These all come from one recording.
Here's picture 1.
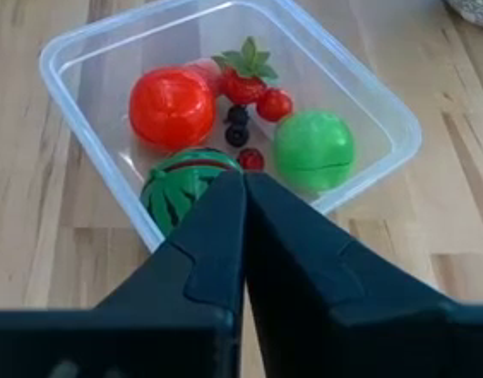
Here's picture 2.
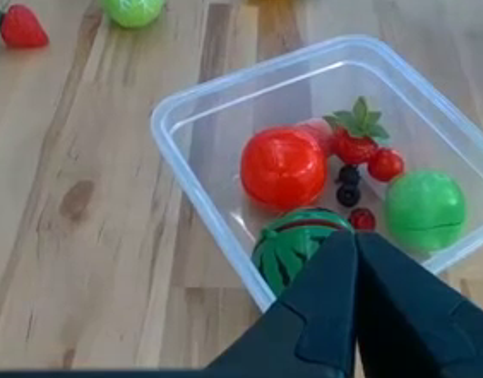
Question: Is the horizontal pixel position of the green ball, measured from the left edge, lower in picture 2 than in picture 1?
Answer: no

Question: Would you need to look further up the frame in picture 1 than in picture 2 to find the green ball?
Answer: yes

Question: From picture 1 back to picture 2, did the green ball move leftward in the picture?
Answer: no

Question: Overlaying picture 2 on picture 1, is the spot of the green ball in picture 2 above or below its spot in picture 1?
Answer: below

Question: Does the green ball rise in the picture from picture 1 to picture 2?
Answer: no

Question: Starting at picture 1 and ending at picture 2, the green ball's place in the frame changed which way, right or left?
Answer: right

